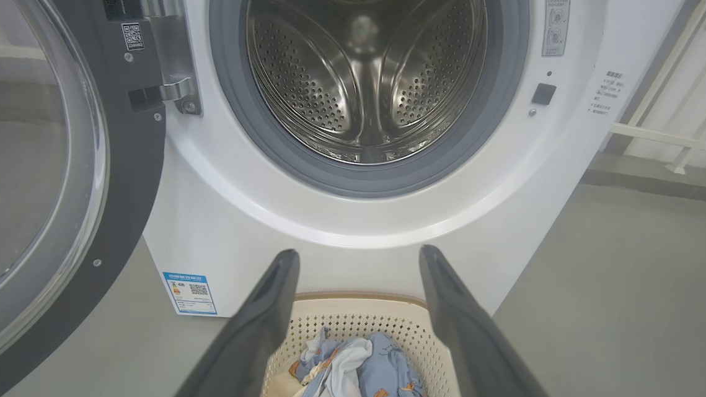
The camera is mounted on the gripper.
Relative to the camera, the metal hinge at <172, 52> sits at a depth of 28.6 centimeters.
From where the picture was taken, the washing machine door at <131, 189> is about 28.7 centimeters away.
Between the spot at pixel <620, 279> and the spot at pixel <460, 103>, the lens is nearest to the spot at pixel <460, 103>.
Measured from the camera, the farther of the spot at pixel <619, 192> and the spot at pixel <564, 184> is the spot at pixel <619, 192>.
